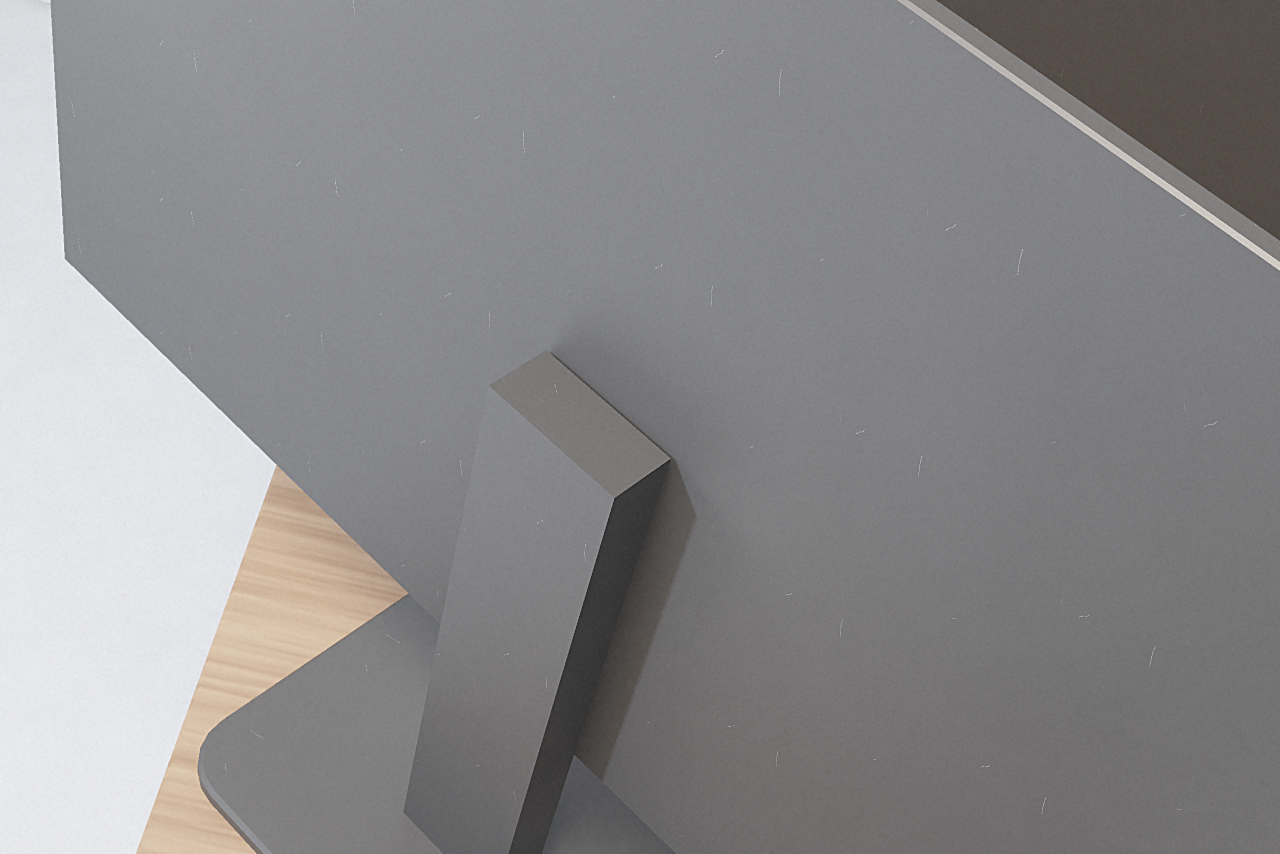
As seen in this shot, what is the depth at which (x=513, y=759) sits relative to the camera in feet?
2.208

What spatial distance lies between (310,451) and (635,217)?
0.837 ft

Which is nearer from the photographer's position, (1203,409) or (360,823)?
(1203,409)

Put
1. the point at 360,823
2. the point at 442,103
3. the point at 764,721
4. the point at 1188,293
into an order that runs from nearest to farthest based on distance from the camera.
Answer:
the point at 1188,293, the point at 442,103, the point at 764,721, the point at 360,823

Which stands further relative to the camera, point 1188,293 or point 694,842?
point 694,842

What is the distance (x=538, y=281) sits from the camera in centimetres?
56.8

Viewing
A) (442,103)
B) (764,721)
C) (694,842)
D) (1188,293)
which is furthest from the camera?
(694,842)

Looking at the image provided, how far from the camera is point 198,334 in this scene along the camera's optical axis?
75.0 cm

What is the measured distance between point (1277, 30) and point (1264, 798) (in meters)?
0.599

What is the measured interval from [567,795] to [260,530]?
0.195 m

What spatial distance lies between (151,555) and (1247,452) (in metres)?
1.579

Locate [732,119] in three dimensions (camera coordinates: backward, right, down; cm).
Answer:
(-47.5, 2.4, -7.9)

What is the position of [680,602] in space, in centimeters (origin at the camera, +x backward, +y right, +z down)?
(-59.7, 1.3, 5.7)

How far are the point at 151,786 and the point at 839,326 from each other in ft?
4.448

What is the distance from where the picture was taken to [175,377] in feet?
6.589

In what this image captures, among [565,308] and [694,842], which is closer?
[565,308]

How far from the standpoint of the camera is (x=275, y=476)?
2.882ft

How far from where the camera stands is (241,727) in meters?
0.777

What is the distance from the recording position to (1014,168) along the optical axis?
0.419 metres

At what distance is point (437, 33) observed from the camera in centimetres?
54.5

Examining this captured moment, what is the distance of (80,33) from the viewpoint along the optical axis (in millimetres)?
699

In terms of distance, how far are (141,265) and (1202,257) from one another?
488 millimetres

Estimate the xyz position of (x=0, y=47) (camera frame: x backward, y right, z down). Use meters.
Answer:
(-2.294, -0.797, -0.473)
